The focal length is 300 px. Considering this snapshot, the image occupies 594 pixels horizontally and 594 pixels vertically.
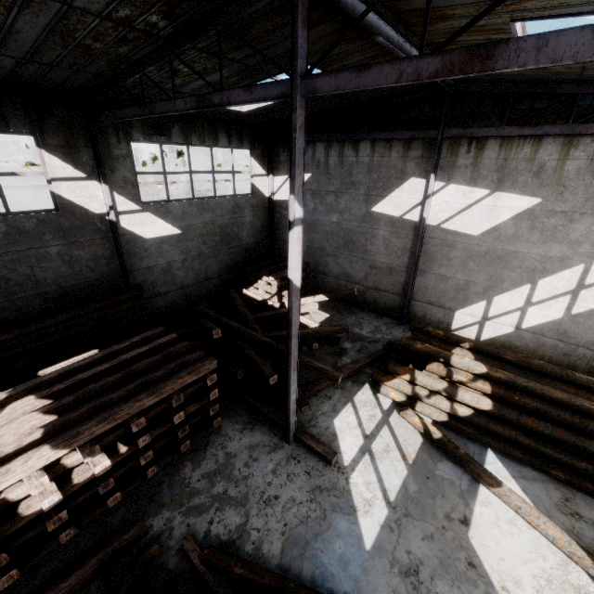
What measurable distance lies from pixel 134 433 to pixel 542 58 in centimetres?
803

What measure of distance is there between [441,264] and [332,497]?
29.2 ft

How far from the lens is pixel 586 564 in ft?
16.6

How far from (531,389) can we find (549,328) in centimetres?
434

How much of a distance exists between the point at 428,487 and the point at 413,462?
1.95 feet

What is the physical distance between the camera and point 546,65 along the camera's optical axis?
9.10 feet

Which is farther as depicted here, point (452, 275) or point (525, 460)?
point (452, 275)

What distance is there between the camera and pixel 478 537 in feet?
18.3

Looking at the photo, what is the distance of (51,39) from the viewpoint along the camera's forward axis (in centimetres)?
543

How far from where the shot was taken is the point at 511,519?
5.88 m

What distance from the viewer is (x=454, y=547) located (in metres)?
5.43

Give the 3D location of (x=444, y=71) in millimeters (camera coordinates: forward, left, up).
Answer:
(3242, -1606, 2467)

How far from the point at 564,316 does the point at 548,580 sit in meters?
7.52

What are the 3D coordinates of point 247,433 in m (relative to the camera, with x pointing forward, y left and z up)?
(7.57, 1.27, -3.49)

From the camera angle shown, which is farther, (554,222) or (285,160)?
(285,160)

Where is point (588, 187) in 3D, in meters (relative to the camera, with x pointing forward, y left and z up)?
(8.31, -8.17, 3.05)

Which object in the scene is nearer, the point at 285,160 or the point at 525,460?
the point at 525,460

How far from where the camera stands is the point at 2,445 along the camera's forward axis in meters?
4.81

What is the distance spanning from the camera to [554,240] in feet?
29.9

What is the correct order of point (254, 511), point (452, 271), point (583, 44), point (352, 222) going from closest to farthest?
point (583, 44) → point (254, 511) → point (452, 271) → point (352, 222)

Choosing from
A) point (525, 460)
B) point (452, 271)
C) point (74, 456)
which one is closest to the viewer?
point (74, 456)

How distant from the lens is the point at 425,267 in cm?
1178

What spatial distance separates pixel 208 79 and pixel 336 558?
36.4 feet
